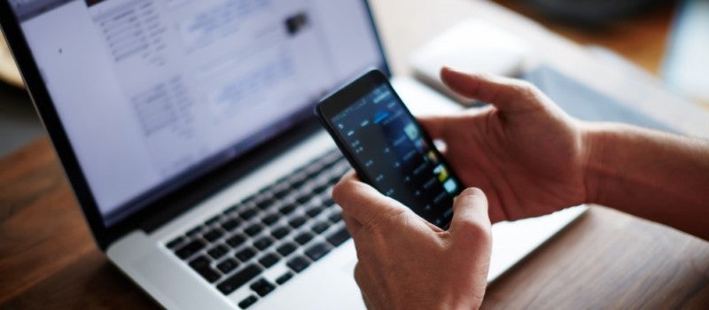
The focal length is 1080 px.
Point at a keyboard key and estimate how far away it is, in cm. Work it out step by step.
Location: (239, 279)
Edge pixels: (220, 290), (259, 267)
Apparent span = sqrt((259 - 220)^2 + (290 - 267)^2) = 45 px
Physical span ≈ 3.2 cm
Depth = focal length * physical span / apparent span = 1080 * 3.2 / 45 = 76.8 cm
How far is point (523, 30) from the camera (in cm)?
101.7
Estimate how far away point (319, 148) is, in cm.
87.6
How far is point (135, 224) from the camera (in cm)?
80.2
